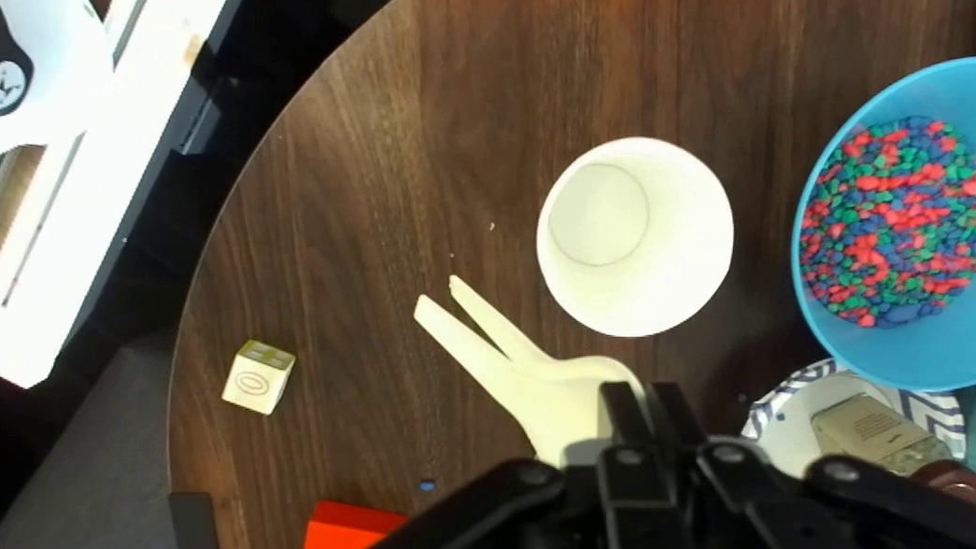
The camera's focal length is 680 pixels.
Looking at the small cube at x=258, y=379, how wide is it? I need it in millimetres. Approximately 33 millimetres.
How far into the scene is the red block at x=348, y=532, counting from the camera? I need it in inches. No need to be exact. Around 17 inches.
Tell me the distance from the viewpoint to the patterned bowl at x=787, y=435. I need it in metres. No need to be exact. I'd say 0.46 metres.
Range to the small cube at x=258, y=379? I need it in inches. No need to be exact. 16 inches, roughly.
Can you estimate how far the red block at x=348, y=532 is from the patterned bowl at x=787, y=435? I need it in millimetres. They're about 296 millimetres apart.
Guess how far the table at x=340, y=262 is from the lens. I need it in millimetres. 417 millimetres from the camera.
